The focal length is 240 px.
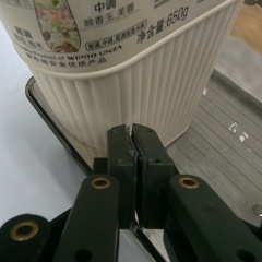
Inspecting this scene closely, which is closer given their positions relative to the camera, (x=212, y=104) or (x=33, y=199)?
(x=33, y=199)

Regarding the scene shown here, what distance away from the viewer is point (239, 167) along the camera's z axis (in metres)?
0.180

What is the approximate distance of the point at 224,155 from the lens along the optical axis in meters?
0.184

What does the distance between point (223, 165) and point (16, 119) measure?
0.172m

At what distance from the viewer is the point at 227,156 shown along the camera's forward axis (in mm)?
183

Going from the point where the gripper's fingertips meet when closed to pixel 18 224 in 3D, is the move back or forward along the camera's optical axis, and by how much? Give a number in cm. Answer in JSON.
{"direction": "back", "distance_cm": 5.6}

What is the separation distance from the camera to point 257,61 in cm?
18.8

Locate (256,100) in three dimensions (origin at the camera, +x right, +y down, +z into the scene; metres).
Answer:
(0.102, -0.026, 0.206)

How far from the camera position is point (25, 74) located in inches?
8.81

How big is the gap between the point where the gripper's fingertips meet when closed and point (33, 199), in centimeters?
10.0

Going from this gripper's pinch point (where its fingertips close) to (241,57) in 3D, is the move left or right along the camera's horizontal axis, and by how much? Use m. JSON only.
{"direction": "right", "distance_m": 0.089}

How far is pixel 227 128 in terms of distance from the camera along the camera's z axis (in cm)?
19.4

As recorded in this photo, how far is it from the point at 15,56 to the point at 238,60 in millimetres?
210

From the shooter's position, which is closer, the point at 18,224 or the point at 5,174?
the point at 18,224

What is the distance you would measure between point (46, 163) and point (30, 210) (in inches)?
1.44

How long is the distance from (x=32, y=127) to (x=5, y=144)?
0.026m

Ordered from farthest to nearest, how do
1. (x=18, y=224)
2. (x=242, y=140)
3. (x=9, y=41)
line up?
(x=9, y=41)
(x=242, y=140)
(x=18, y=224)

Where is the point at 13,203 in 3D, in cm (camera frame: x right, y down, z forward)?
(-8.7, 5.4, 16.7)

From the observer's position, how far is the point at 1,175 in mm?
177

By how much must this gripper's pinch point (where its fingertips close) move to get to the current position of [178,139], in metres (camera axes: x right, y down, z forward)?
(0.038, 0.000, 0.076)

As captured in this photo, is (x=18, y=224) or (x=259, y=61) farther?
(x=259, y=61)

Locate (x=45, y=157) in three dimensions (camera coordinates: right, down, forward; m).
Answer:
(-0.069, 0.021, 0.184)

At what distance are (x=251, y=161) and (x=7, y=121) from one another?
200 millimetres

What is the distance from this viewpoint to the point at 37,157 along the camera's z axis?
0.604 feet

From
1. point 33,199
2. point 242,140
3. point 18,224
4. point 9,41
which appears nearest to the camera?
point 18,224

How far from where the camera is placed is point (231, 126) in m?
0.195

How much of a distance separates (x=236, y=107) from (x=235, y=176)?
5.9 centimetres
